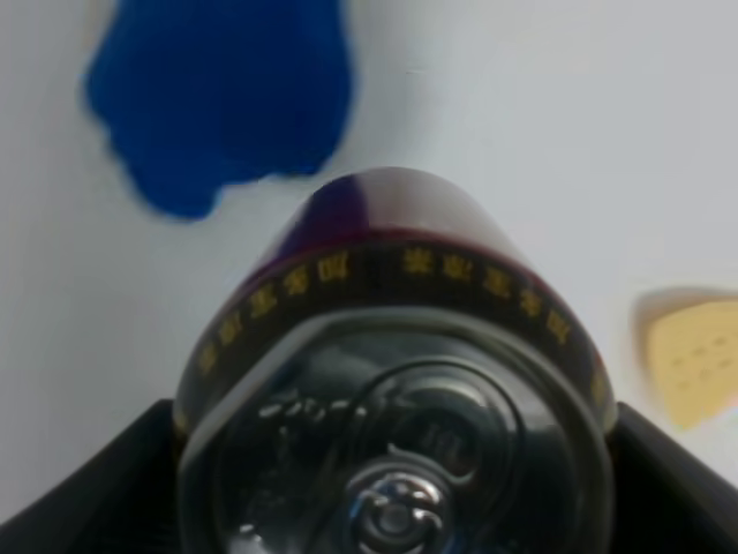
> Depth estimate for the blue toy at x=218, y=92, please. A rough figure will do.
The camera is 25 centimeters from the blue toy at x=218, y=92.
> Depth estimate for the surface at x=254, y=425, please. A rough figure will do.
The camera is 9 centimeters from the surface at x=254, y=425.
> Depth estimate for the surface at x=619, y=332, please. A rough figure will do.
The camera is 29 centimeters from the surface at x=619, y=332.
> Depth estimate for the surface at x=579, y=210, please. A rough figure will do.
The camera is 28 centimeters from the surface at x=579, y=210.
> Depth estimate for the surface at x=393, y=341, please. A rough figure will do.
The camera is 8 centimeters from the surface at x=393, y=341.
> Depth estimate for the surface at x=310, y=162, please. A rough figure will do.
The camera is 26 centimeters from the surface at x=310, y=162.
